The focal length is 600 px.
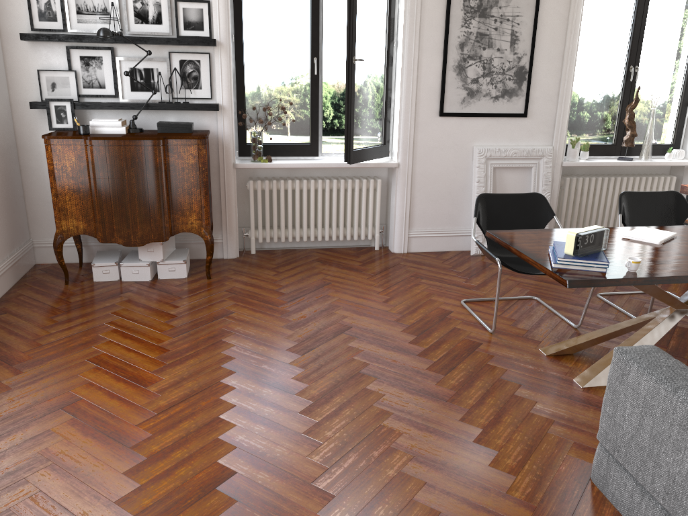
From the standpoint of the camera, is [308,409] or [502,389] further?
[502,389]

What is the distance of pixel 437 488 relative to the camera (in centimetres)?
257

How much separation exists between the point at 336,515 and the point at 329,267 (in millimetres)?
3275

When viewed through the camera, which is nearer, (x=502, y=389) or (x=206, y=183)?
(x=502, y=389)

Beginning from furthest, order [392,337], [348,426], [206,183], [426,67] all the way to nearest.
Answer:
[426,67] > [206,183] > [392,337] > [348,426]

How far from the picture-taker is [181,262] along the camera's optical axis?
200 inches

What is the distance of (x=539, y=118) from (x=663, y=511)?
4.40 metres

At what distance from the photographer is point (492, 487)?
2.58 metres

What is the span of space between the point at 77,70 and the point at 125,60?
15.7 inches

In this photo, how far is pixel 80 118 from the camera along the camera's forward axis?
511 cm

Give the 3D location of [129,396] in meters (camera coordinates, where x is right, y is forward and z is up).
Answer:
(-1.17, 3.24, -0.68)

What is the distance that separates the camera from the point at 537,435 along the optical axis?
9.72 feet

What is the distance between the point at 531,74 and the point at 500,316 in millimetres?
2578

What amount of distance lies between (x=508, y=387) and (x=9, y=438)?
2.62 meters

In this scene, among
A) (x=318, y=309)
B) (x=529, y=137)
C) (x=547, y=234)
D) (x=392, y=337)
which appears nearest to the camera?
(x=547, y=234)

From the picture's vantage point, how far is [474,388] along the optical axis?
3.41 metres

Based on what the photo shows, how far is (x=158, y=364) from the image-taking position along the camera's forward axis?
3.60 metres

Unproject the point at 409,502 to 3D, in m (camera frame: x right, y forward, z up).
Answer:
(0.27, 2.48, -0.96)

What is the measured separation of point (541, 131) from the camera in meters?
5.88

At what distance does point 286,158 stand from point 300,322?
2.13 meters

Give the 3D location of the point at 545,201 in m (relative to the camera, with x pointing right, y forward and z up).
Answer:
(1.52, 4.51, 0.52)

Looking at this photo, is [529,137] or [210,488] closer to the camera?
[210,488]

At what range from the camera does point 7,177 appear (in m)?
4.87
